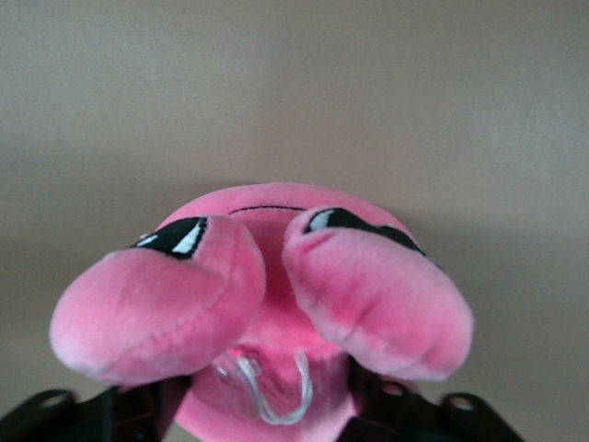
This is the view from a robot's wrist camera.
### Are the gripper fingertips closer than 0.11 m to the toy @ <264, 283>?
yes

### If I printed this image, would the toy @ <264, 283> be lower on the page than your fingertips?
no

